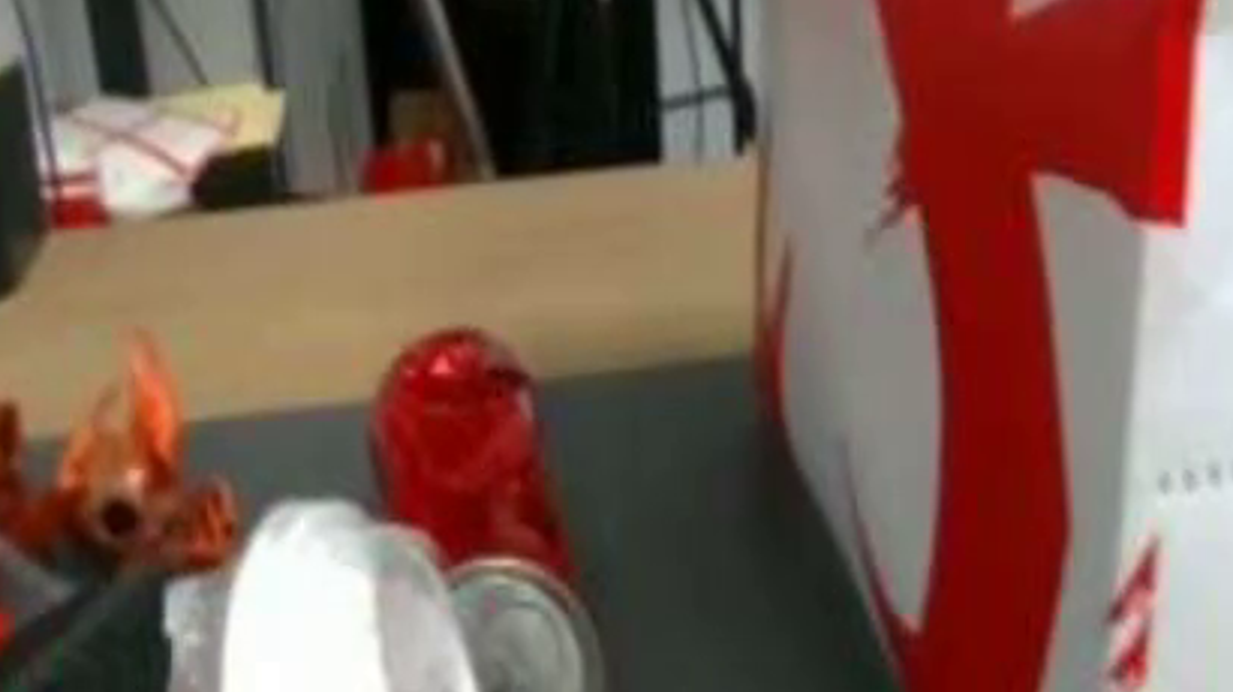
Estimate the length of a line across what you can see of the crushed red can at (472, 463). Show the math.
True span ≈ 5.0 cm
Edges: (380, 484), (542, 449)
Apparent span = √((542 − 380)² + (484 − 449)²) = 166 px
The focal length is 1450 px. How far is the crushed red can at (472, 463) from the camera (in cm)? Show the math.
Distance = focal length × true span ÷ apparent span = 1450 × 5.0 ÷ 166 = 43.7 cm
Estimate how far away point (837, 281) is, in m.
0.383
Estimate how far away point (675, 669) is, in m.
0.413
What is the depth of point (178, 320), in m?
0.668
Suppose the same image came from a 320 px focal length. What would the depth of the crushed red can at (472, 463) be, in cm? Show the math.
Distance = focal length × true span ÷ apparent span = 320 × 5.0 ÷ 166 = 9.6 cm
